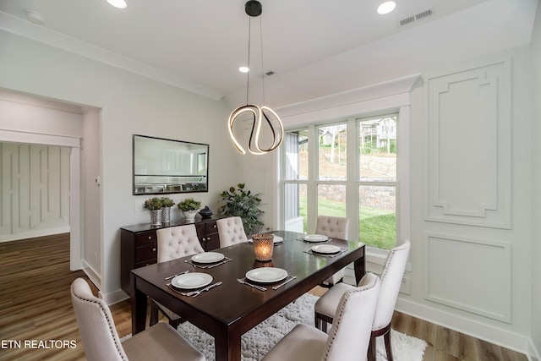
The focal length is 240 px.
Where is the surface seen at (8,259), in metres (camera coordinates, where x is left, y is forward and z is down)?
(5.05, 4.62, 1.51)

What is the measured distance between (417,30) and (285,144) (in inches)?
89.8

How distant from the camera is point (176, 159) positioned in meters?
3.75

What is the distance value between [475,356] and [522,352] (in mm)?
449

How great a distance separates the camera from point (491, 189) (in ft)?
7.55

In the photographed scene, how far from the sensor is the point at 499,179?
7.43ft

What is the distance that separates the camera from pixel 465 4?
208 cm

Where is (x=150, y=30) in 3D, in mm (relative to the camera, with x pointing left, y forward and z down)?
(1223, 2459, -1538)

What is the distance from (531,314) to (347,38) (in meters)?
3.12

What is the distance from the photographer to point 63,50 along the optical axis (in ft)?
8.80

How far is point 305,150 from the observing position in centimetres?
397

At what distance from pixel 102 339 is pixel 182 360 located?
1.59 ft

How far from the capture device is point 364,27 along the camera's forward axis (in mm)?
2408

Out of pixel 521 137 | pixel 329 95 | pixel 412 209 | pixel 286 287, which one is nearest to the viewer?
pixel 286 287

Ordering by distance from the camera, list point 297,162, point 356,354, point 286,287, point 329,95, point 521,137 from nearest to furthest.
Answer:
point 356,354, point 286,287, point 521,137, point 329,95, point 297,162

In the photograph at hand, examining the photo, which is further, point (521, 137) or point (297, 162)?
point (297, 162)

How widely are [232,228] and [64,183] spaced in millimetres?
6682

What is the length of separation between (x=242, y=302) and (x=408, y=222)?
2.31m

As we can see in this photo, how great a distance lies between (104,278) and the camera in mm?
3023

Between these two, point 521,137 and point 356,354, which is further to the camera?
point 521,137

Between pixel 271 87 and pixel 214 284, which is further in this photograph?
pixel 271 87

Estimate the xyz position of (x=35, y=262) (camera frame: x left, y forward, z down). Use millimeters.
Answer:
(4365, 4477, 1526)

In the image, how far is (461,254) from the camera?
2484 millimetres
